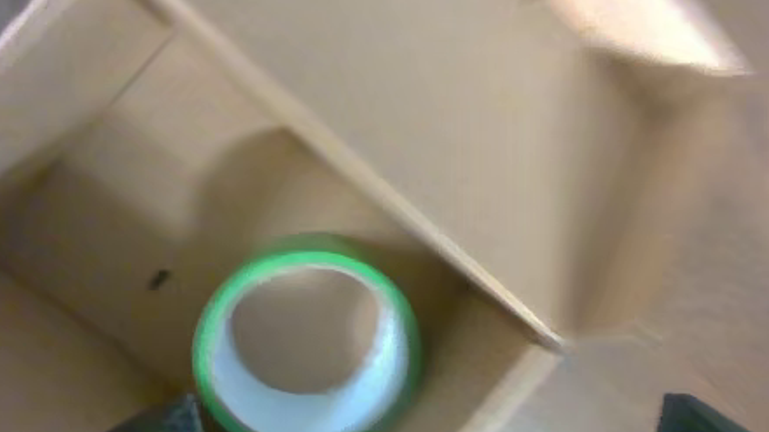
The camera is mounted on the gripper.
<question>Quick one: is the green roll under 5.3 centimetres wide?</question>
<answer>no</answer>
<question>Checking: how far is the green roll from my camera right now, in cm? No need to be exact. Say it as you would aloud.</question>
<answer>twenty-five centimetres</answer>
